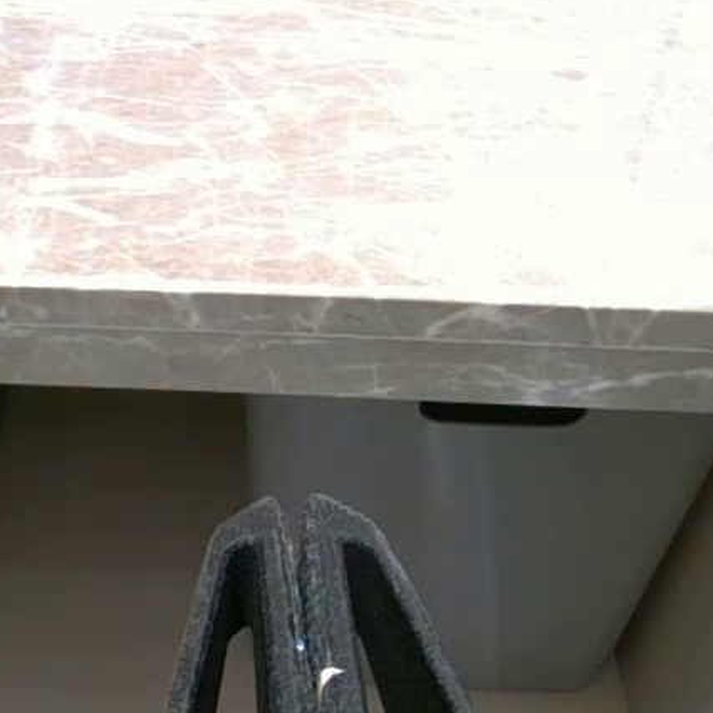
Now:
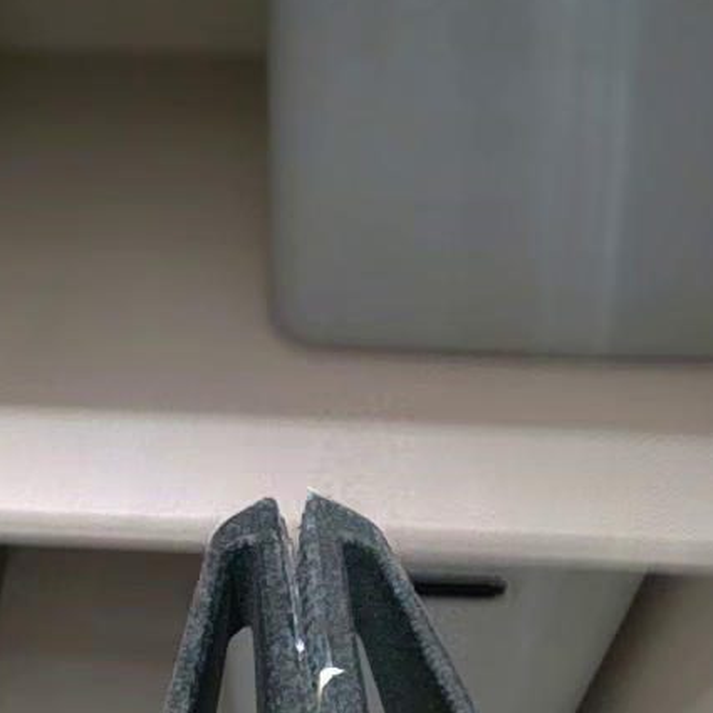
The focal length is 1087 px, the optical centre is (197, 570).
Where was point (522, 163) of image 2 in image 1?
[423, 597]
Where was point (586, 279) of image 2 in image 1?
[474, 651]
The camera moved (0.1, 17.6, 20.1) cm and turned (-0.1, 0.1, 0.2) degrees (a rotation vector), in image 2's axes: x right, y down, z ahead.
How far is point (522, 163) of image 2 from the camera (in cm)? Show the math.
Same point in image 1: (423, 597)
Lens distortion: small
Without the rotation = (423, 597) rotated by (0.1, -0.1, -0.2) degrees = (421, 594)
Shift in y = 594 - 163 = 431 px
Pixels from centre = 594 - 570 = 24 px
Depth = (focal length · move down - pixels from centre · move ahead) / shift = (1087 · 17.6 - 24 · 20.1) / 431 = (19131.2 - 482.4) / 431 = 18648.8 / 431 = 43.3 cm
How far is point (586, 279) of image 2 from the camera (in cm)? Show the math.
Same point in image 1: (474, 651)
Lens distortion: small
Without the rotation = (474, 651) rotated by (0.1, -0.1, -0.2) degrees = (472, 648)
Shift in y = 648 - 279 = 369 px
Pixels from centre = 648 - 570 = 78 px
Depth = (focal length · move down - pixels from centre · move ahead) / shift = (1087 · 17.6 - 78 · 20.1) / 369 = (19131.2 - 1567.8) / 369 = 17563.4 / 369 = 47.6 cm
